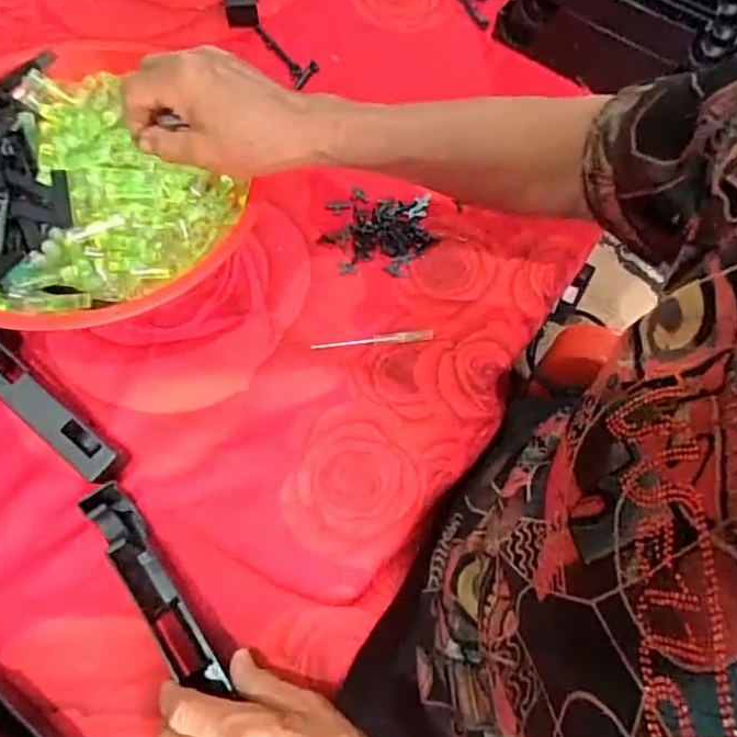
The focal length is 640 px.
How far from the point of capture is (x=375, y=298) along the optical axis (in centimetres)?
49.8

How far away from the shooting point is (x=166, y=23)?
25.04 inches

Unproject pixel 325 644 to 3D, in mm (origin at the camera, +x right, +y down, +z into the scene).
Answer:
(-25, 162, 377)

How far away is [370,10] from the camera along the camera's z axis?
65.4cm

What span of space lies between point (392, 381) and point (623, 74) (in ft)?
1.215

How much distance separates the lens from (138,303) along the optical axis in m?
0.396

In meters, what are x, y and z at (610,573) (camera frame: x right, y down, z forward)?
(0.095, 0.080, 0.251)

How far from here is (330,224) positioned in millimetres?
529

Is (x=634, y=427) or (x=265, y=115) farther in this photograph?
(x=265, y=115)

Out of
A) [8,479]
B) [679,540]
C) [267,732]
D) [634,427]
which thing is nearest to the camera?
[679,540]

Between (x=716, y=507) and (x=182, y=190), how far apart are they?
0.393 m

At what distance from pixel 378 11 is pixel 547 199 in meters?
0.363

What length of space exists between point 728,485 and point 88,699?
0.350 meters

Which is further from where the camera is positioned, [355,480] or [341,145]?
[355,480]

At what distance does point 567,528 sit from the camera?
0.922 ft

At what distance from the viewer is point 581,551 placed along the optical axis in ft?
0.881

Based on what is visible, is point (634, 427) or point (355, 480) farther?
point (355, 480)

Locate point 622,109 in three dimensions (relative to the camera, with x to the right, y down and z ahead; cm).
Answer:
(14.3, -14.6, 36.3)

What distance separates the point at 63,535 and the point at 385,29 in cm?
53.7

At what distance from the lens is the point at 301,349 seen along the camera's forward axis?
47.0 centimetres

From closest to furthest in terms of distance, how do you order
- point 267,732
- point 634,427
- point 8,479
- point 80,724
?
point 634,427
point 267,732
point 80,724
point 8,479

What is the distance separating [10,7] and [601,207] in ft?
1.993

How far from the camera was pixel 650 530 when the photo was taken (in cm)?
23.9
